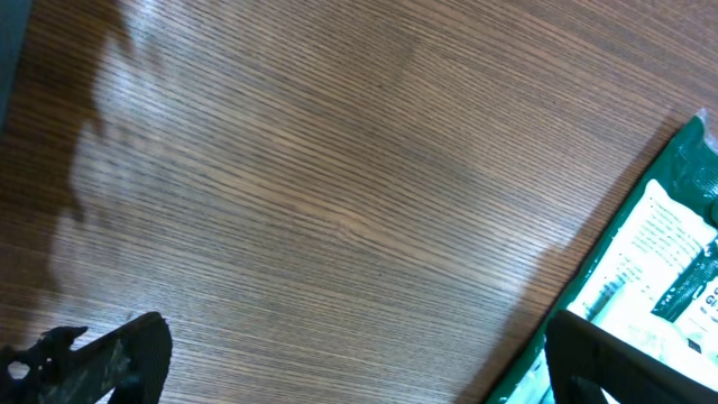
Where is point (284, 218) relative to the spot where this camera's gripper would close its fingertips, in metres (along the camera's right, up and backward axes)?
(-0.034, 0.027, -0.073)

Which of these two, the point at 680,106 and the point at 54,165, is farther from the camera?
the point at 680,106

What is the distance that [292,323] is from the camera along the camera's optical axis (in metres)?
0.176

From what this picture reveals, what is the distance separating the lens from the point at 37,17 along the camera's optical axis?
0.458ft

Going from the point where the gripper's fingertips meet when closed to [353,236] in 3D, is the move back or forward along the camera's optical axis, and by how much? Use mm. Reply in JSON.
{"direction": "forward", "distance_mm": 81}

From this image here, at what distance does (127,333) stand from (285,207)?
3.72 inches

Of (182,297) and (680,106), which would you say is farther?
(680,106)

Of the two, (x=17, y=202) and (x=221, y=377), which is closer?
(x=17, y=202)

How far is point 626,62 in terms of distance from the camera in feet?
0.630

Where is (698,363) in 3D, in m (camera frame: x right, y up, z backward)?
(0.166, -0.079, -0.178)

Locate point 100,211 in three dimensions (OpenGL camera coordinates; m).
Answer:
(-0.110, -0.004, -0.153)

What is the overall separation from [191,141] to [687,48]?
262mm

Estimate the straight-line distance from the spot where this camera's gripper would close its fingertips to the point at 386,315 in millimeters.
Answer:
94

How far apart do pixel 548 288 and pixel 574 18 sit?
5.63 inches

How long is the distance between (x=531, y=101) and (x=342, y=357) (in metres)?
0.161

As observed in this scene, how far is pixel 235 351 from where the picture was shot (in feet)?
0.567

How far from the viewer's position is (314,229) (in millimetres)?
172

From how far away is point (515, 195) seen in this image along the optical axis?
19.0cm

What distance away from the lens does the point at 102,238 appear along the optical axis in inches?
6.09

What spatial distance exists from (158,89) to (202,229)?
0.203 ft

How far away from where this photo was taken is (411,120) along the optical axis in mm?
174

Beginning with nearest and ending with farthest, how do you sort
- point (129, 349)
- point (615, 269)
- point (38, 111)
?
point (129, 349)
point (38, 111)
point (615, 269)

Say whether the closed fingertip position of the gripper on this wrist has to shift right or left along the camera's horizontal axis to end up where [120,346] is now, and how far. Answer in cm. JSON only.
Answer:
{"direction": "left", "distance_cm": 4.9}

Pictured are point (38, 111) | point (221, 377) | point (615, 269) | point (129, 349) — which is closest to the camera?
point (129, 349)

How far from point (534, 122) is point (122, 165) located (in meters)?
0.194

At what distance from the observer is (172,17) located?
0.486 feet

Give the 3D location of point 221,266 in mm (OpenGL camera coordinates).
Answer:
(-63, -29, -166)
